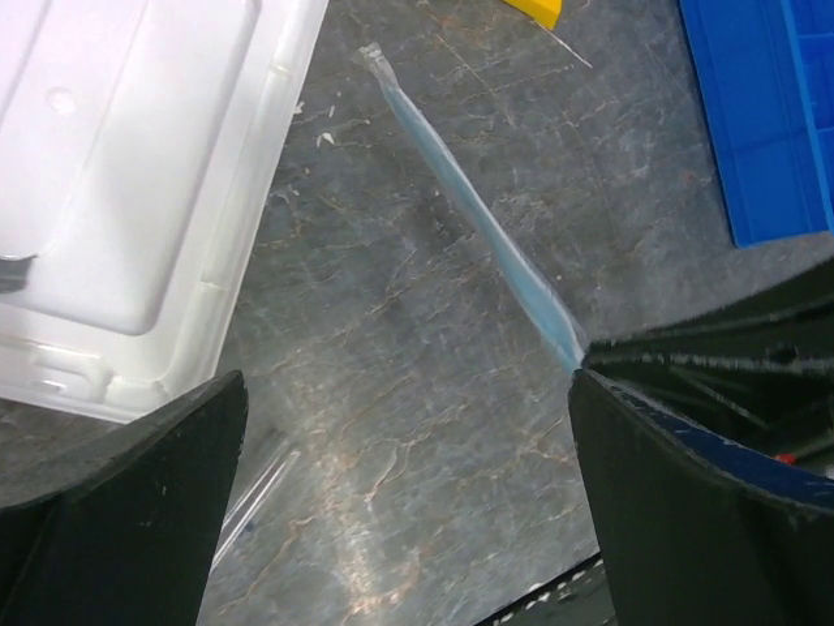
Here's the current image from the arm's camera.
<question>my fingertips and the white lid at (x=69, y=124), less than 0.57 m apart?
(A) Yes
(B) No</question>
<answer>A</answer>
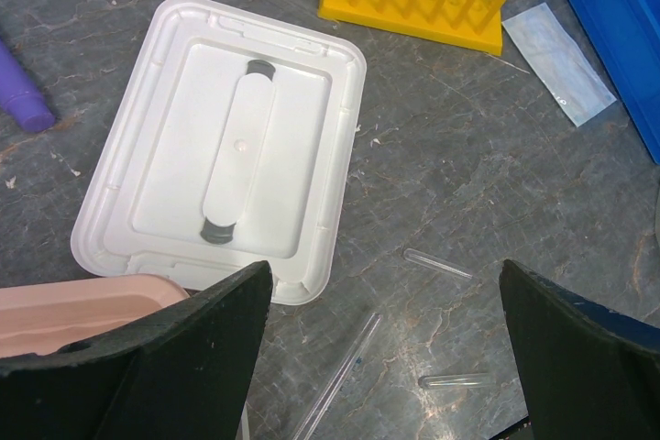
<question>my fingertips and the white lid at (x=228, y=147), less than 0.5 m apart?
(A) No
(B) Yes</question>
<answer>B</answer>
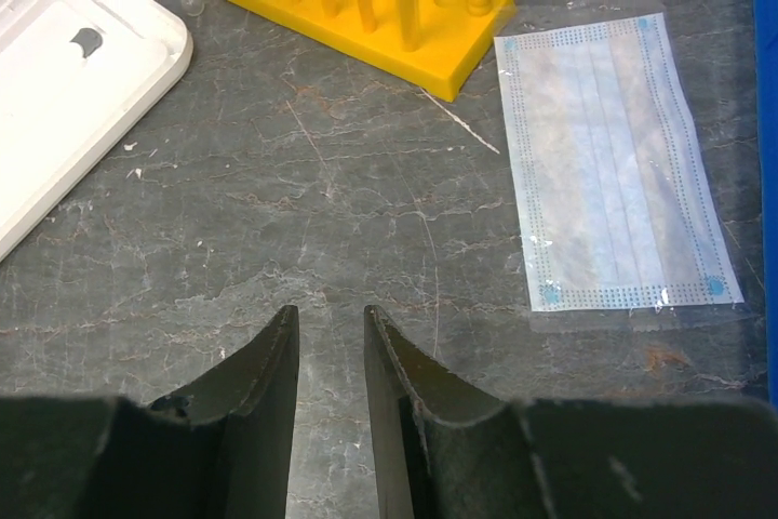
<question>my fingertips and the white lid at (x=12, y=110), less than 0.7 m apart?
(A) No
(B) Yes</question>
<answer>B</answer>
